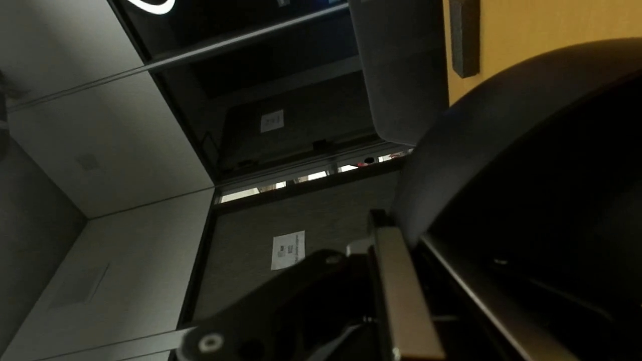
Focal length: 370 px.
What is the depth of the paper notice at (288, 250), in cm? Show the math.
Actual size ~ 22.0 cm
Edges: (272, 254), (305, 246)
Size in the image = sqrt((305 - 272)**2 + (254 - 246)**2) = 34 px
Depth = focal length * actual size / size in the image = 370 * 22.0 / 34 = 239.4 cm
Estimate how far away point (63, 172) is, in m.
2.829
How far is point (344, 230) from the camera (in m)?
2.408
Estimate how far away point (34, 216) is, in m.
2.718
